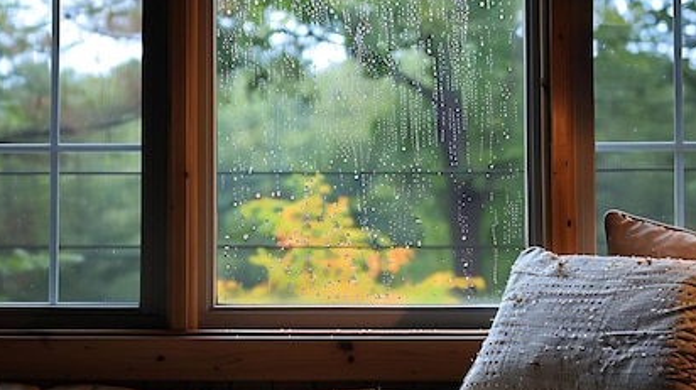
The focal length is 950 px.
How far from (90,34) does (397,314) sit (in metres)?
1.06

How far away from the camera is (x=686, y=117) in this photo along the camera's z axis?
7.87ft

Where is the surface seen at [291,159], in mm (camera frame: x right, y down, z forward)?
(-144, -90, 2410)

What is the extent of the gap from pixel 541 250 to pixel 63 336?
117 cm

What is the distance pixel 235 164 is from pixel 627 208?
3.25ft

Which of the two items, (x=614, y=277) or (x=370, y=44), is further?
(x=370, y=44)

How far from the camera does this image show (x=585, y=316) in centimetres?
187

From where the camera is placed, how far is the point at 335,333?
2336 millimetres

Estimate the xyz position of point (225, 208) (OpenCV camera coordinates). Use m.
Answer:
(-0.31, 0.03, 2.41)

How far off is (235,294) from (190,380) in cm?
25

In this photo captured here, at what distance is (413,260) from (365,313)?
179 millimetres

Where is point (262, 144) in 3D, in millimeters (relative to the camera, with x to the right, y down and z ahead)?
(-216, -128, 2409)

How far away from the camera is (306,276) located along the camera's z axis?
2.41 metres

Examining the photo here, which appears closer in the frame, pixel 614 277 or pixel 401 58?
pixel 614 277

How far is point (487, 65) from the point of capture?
7.89 feet

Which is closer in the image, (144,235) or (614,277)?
(614,277)

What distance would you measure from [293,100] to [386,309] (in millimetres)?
580

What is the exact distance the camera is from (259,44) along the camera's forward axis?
241cm

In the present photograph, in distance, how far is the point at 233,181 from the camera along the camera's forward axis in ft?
7.90

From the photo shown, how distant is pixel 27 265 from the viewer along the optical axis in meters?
2.42

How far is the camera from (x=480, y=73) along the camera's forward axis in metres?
2.41
